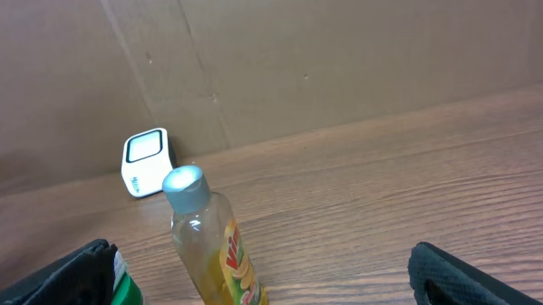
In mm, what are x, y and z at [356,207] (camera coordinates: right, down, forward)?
(110, 71, 380)

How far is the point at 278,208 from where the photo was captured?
420 mm

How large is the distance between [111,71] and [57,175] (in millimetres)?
337

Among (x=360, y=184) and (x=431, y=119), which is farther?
(x=431, y=119)

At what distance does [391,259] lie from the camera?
29.8cm

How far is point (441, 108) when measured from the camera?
570mm

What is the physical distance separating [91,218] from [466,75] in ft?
2.464

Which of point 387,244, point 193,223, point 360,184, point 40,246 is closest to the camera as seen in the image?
point 193,223

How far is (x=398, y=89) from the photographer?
0.577 m

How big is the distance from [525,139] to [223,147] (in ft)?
1.742

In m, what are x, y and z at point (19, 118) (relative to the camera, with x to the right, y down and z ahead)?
(-0.581, -0.079, 0.666)

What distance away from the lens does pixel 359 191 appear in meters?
0.407

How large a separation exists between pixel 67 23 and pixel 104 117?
0.196m

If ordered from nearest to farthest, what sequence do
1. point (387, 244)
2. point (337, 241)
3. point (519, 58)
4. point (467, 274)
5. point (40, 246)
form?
point (467, 274) < point (387, 244) < point (337, 241) < point (40, 246) < point (519, 58)

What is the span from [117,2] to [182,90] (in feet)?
0.635

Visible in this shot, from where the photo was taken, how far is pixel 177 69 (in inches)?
23.07

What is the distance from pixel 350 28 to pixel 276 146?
0.861 feet

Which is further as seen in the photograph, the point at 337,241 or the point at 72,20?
the point at 72,20

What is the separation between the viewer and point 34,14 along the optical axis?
21.77 inches

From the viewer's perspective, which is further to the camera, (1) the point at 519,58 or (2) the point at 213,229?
(1) the point at 519,58

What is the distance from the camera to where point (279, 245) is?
35.6cm

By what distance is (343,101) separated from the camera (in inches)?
23.48

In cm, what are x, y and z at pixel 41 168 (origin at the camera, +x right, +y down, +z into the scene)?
(-58.0, 4.1, 72.9)
